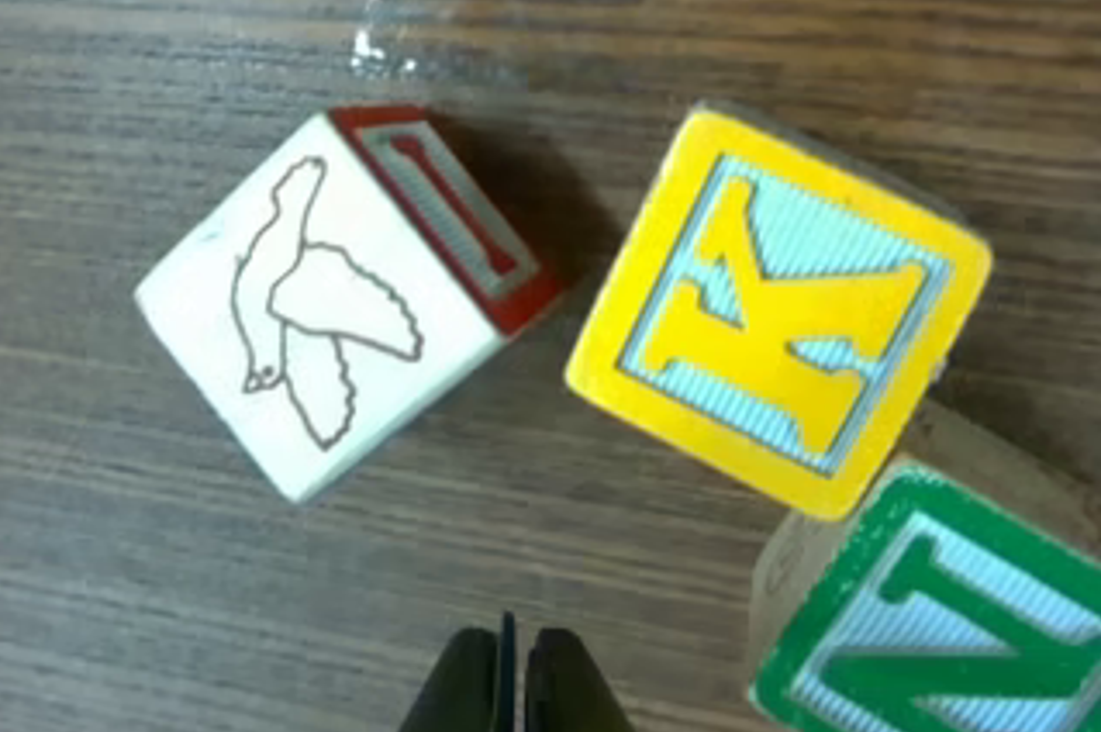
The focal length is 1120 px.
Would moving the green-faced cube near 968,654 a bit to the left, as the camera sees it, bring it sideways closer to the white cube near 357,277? Yes
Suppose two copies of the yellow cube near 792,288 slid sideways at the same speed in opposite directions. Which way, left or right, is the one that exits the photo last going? Left
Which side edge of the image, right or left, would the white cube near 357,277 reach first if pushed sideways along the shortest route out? Left
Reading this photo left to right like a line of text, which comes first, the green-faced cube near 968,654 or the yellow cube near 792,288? The yellow cube
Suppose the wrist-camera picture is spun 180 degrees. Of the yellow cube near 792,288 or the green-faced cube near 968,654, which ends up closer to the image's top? The green-faced cube
